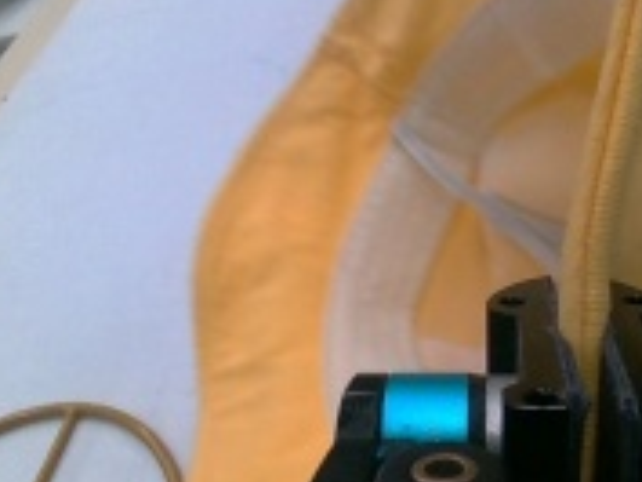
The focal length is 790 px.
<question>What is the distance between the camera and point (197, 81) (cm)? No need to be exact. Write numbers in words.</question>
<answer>Forty-seven centimetres.</answer>
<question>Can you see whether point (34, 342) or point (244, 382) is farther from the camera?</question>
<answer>Point (34, 342).</answer>
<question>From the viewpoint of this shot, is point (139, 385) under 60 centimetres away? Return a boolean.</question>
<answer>True</answer>
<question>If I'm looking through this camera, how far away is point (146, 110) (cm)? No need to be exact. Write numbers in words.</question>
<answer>Forty-seven centimetres.</answer>
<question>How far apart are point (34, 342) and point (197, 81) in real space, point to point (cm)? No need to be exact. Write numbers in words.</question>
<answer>Seventeen centimetres.</answer>
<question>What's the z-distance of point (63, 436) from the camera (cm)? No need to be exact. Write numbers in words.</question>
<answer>Thirty-three centimetres.</answer>
